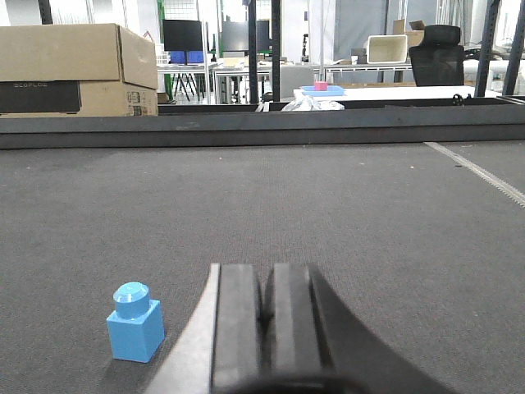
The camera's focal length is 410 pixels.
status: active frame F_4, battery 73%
Q1. How wide does the block near (x=135, y=324) measure?
A1. 4.6 cm

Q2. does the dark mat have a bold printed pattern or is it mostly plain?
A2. it's mostly plain, with a fine speckled texture.

Q3. Depth to the block near (x=135, y=324), please.
A3. 31.8 cm

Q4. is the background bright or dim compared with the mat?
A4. the background is bright, much lighter than the dark mat.

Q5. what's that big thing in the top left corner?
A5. it looks like a brown cardboard box.

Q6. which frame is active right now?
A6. the active frame is F_4.

